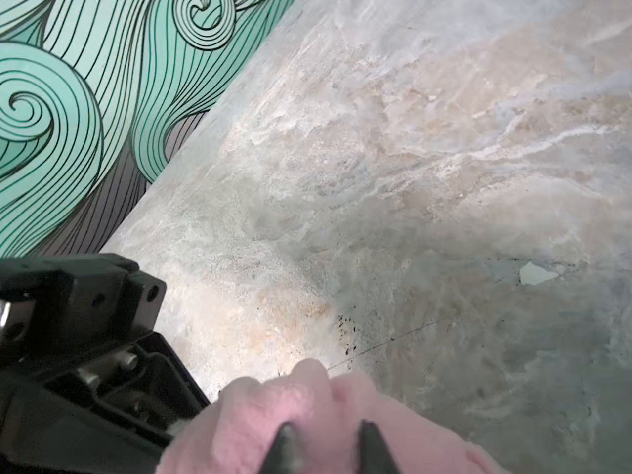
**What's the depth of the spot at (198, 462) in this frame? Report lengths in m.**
0.10

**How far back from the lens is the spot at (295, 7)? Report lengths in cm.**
59

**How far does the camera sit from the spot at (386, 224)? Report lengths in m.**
0.29

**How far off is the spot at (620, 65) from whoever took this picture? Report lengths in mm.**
240

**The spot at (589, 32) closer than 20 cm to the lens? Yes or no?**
no

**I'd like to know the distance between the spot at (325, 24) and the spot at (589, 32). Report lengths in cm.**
34

